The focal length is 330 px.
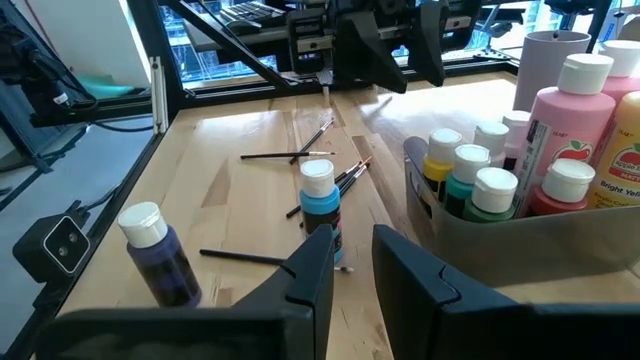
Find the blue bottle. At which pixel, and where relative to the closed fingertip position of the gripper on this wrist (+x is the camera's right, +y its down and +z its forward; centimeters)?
[320, 204], offset (-1.5, 0.1, 15.4)

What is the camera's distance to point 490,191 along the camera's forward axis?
0.225 m

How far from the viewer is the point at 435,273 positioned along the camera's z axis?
6.9 cm

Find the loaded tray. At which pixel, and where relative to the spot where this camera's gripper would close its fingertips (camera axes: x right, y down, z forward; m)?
(500, 235), offset (0.116, 0.022, 0.125)

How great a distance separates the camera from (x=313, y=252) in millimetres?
81

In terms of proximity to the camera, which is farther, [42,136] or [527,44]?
[42,136]

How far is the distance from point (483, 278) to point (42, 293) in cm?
38.9

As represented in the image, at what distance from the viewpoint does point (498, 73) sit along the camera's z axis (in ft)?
2.391

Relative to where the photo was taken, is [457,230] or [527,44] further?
[527,44]

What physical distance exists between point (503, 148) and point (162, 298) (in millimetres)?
318

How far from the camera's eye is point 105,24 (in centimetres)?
304.4

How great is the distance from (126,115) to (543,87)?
75.4cm

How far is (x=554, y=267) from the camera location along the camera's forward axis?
0.865 feet

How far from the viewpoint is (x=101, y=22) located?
303.4 centimetres

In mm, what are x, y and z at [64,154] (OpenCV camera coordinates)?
(-2000, -197, 2441)

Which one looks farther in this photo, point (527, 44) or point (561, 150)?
point (527, 44)

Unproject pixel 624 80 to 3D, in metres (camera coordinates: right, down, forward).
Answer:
(0.236, -0.079, 0.254)

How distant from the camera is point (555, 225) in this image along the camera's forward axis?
232mm

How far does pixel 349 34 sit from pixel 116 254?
12.53 inches
